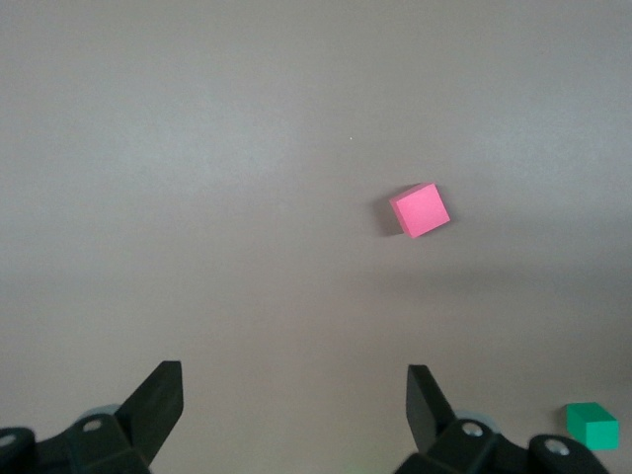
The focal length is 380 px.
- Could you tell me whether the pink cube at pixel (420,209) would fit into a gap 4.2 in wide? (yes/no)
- yes
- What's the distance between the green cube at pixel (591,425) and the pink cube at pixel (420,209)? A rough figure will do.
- about 18 in
